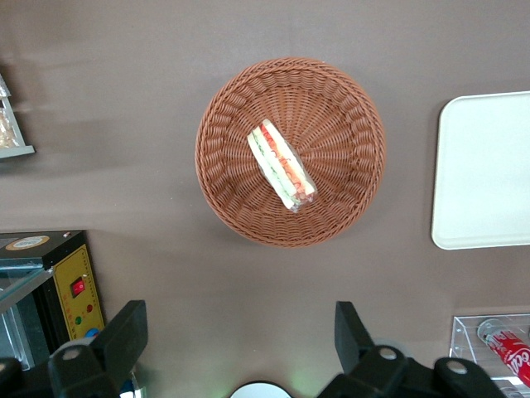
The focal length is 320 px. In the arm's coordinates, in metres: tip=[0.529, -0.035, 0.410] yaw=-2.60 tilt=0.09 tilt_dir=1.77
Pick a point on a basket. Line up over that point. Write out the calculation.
Basket: pixel (320, 111)
Where the gripper would land: (265, 176)
Offset right in the image ≈ 0.089 m
Offset up in the image ≈ 0.106 m
Image right, in the arm's axes = (cos(yaw), sin(yaw)) = (cos(-2.60), sin(-2.60)) = (-0.857, -0.516)
Image up, in the arm's axes = (-sin(yaw), cos(yaw)) = (0.516, -0.857)
Move = offset right × image right + offset up × image up = 0.089 × (-0.857, -0.516) + 0.106 × (0.516, -0.857) = (-0.022, -0.137) m
Target = tip + move = (0.529, -0.035) + (-0.022, -0.137) = (0.507, -0.172) m
Length of the move = √((-0.022)² + (-0.137)²) = 0.139 m
Lined up before the move (within 0.02 m)? 0.139 ≥ 0.02, so no
